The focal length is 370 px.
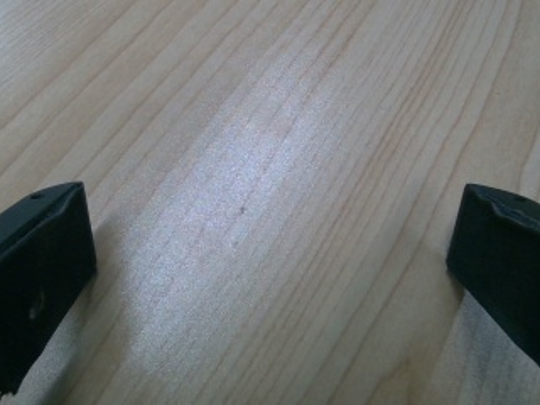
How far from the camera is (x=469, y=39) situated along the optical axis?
13.3 centimetres

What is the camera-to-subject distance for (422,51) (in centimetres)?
13.0

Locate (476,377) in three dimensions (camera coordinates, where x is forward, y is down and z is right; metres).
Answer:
(0.090, 0.042, 0.049)

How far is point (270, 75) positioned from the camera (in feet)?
0.399

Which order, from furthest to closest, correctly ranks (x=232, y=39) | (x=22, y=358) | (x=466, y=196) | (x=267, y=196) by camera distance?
1. (x=232, y=39)
2. (x=267, y=196)
3. (x=466, y=196)
4. (x=22, y=358)

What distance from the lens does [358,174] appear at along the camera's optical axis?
10.9 cm

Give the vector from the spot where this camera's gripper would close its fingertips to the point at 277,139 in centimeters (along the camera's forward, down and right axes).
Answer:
(0.0, -2.1, -0.1)

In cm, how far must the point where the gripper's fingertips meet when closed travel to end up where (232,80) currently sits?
4.6

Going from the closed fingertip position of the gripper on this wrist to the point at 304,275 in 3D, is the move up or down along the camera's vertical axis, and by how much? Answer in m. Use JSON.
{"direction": "down", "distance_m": 0.017}

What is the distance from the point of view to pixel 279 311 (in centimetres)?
9.3

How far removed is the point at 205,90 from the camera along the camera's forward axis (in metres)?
0.118

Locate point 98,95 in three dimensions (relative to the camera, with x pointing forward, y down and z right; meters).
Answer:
(0.115, -0.035, -0.055)

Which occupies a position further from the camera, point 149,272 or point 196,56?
point 196,56

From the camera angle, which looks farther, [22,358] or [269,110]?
[269,110]

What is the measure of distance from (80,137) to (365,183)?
87 millimetres

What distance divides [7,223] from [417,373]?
9.4 cm

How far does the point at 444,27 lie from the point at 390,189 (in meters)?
0.071

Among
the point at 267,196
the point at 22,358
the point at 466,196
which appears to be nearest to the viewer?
the point at 22,358

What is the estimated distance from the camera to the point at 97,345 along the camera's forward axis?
0.285 ft

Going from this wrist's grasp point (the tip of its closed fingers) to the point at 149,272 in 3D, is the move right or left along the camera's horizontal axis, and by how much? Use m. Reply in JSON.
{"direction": "left", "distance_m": 0.035}

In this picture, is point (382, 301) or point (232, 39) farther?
point (232, 39)

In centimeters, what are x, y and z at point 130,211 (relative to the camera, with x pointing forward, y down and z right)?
(10.0, 0.3, -3.9)

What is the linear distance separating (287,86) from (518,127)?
74 mm

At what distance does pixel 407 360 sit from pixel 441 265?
0.027 m

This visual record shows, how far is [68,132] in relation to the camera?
0.109 metres

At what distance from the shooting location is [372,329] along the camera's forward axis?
9.3 cm

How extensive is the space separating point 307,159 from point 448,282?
5.0cm
